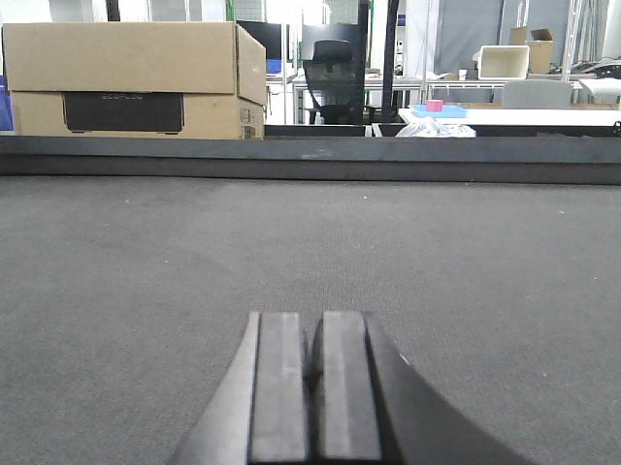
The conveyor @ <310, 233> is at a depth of 64 cm.
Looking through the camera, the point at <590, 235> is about 63 cm away.
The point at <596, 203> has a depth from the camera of 76 cm.
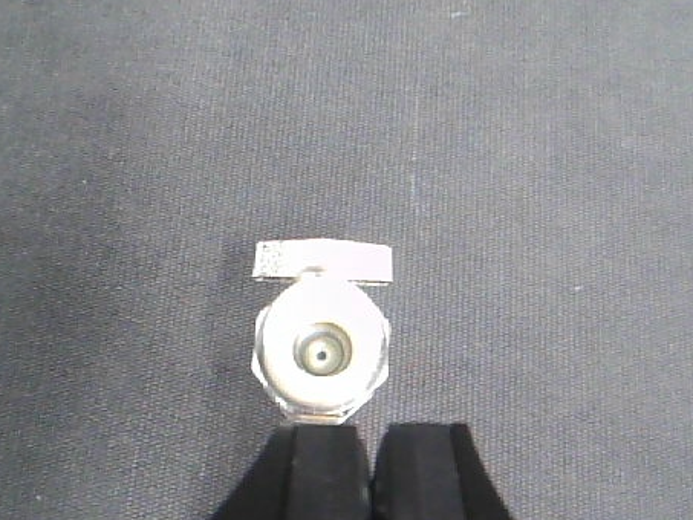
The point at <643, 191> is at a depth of 32 cm.
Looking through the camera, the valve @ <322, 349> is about 25 cm away.
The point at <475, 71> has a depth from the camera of 34 cm.
